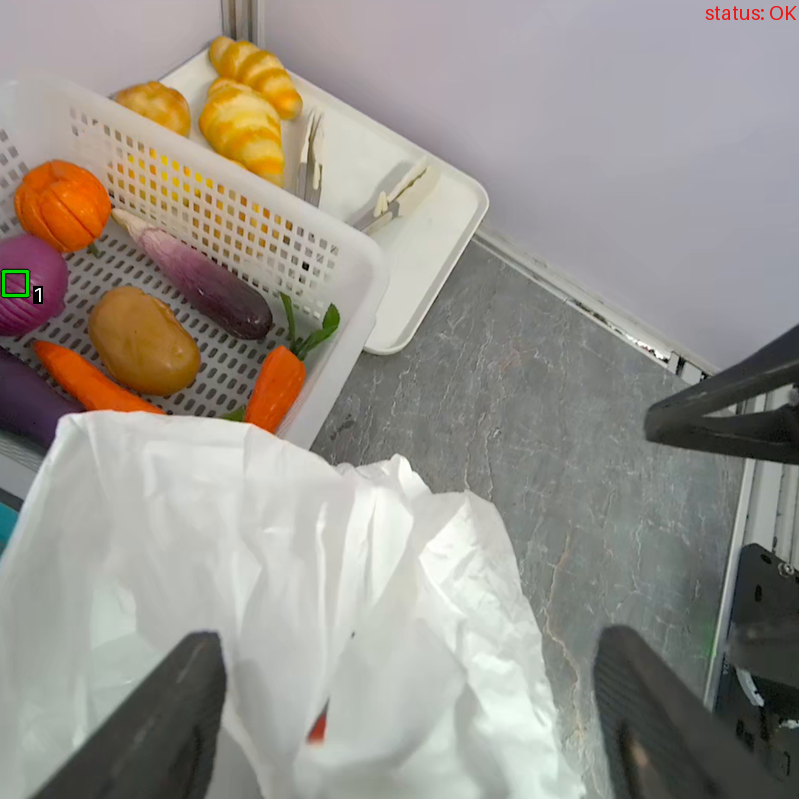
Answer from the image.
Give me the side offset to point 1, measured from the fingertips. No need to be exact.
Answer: left: 272 millimeters
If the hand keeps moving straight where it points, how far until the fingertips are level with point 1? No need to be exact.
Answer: 302 millimeters
